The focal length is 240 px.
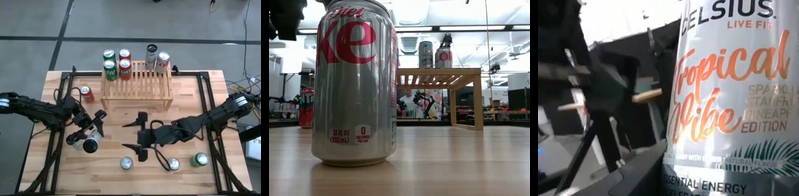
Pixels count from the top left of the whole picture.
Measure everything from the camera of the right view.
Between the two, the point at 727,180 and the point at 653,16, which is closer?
the point at 727,180

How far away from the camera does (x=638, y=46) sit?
344.8 centimetres

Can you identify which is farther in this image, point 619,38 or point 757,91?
point 619,38

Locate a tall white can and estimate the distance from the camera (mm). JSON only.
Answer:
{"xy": [741, 98], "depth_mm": 67}

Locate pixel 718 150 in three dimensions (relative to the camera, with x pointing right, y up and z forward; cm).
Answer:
(1.4, -1.5, 6.6)

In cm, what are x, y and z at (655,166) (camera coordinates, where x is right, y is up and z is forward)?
(-0.4, -2.3, 8.1)

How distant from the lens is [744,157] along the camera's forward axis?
0.06m

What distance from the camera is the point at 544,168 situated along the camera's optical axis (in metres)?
0.94

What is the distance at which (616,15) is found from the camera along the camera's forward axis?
3878 millimetres

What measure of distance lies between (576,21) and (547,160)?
965mm

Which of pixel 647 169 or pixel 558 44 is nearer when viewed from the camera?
pixel 647 169

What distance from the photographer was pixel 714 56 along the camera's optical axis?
7.4cm

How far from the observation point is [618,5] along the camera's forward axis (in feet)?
12.72

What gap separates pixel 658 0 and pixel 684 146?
4.16 meters

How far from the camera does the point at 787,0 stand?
0.239 ft

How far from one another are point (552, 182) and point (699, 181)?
3.123 feet

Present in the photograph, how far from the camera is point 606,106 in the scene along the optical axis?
0.23m

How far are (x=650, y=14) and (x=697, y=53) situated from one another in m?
4.07
